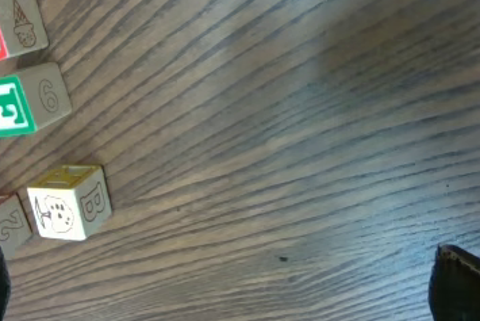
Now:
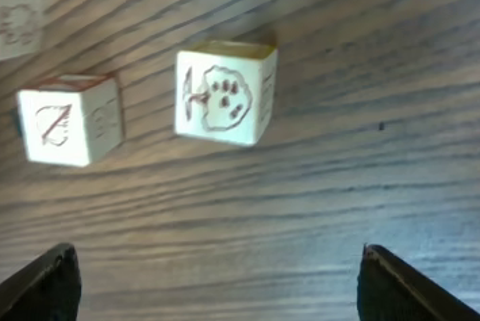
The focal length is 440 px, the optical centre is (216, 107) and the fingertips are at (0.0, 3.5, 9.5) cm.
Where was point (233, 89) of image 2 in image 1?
[61, 208]
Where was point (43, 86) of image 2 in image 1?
out of view
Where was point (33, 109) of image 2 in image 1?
out of view
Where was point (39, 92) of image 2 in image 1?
out of view
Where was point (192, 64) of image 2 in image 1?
[36, 195]
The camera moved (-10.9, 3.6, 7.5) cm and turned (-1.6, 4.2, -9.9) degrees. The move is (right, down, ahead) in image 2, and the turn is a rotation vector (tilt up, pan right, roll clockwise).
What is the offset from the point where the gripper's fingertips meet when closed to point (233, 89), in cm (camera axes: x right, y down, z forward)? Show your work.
Same point in image 1: (61, 208)
Lens distortion: small
With the camera's turn undone = (61, 208) rotated by (1.6, -4.2, 9.9) degrees = (10, 166)
Parallax in x = 10 - 233 = -223 px
Pixels from centre = 10 - 216 = -206 px
Depth = (focal length · move right - pixels from centre · move ahead) / parallax = (440 · (-10.9) - (-206) · 7.5) / (-223) = (-4796 - (-1545)) / (-223) = -3251 / (-223) = 14.6 cm
Right of the camera = (x - centre x) · depth / focal length = (233 - 216) · 14.6 / 440 = 0.6 cm
Down from the camera = (y - centre y) · depth / focal length = (89 - 107) · 14.6 / 440 = -0.6 cm
From the fingertips = (right, down, depth) - fingertips = (0.6, -0.6, 14.6) - (0.0, 3.5, 9.5) = (0.6, -4.1, 5.1) cm
Between the fingers? no
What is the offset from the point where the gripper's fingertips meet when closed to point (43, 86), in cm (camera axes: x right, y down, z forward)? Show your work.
Same point in image 1: out of view, so can't triangulate
Estimated depth ≈ 17.8 cm
Right of the camera = (x - centre x) · depth / focal length = (43 - 216) · 17.8 / 440 = -7.0 cm
Down from the camera = (y - centre y) · depth / focal length = (86 - 107) · 17.8 / 440 = -0.8 cm
From the fingertips = (right, down, depth) - fingertips = (-7.0, -0.8, 17.8) - (0.0, 3.5, 9.5) = (-7.0, -4.3, 8.3) cm
Between the fingers? no
